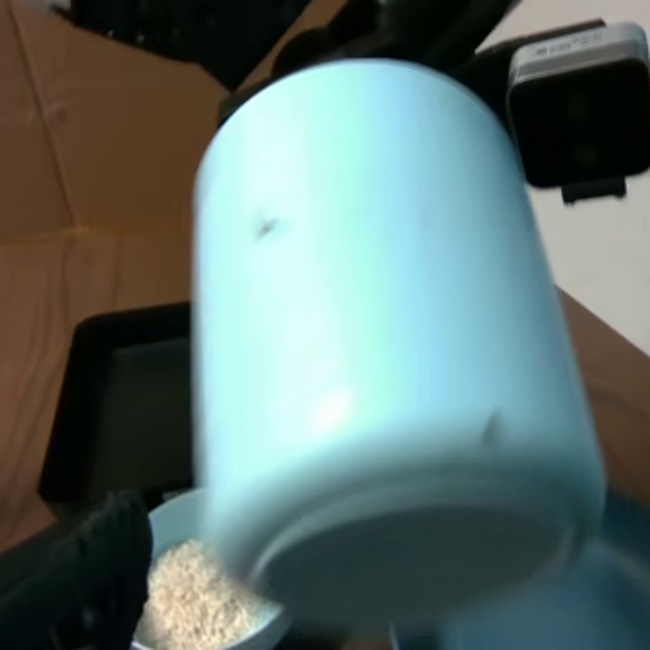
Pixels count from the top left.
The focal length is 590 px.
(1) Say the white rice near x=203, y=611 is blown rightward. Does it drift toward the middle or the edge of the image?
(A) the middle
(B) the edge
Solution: A
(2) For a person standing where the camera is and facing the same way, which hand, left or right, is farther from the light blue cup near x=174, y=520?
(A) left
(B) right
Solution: B
